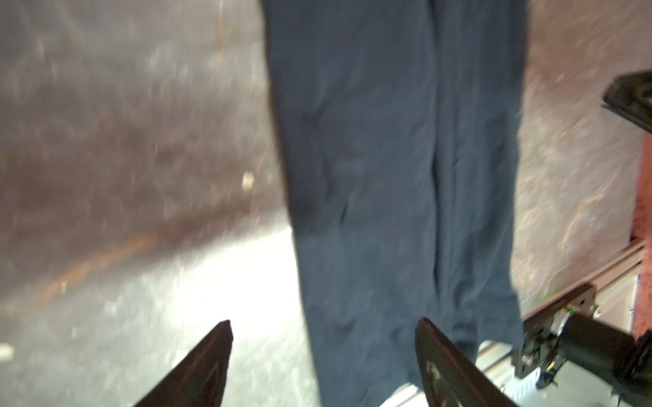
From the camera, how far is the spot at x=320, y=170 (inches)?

6 in.

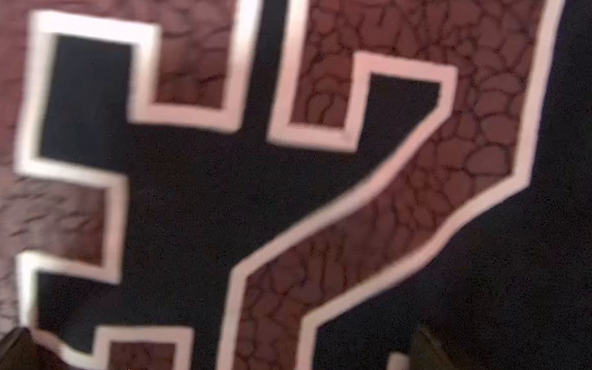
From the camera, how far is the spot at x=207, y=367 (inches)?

4 in.

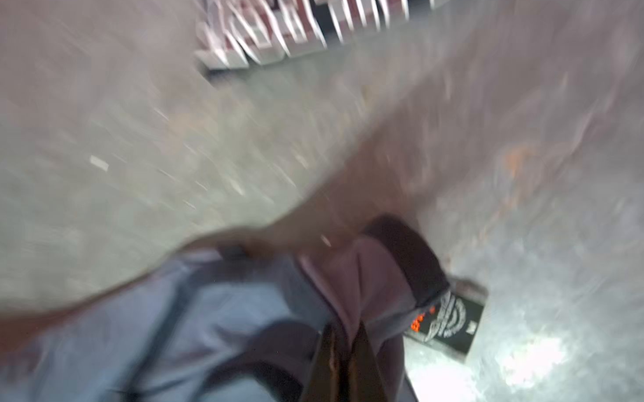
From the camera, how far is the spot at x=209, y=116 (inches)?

10 in.

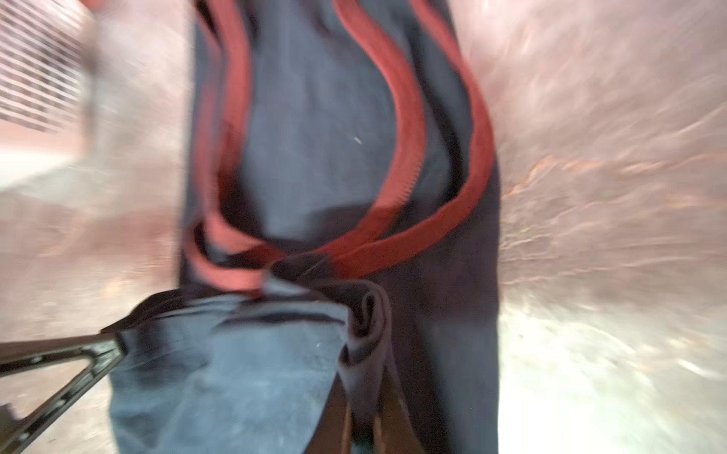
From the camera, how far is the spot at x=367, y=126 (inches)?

6 in.

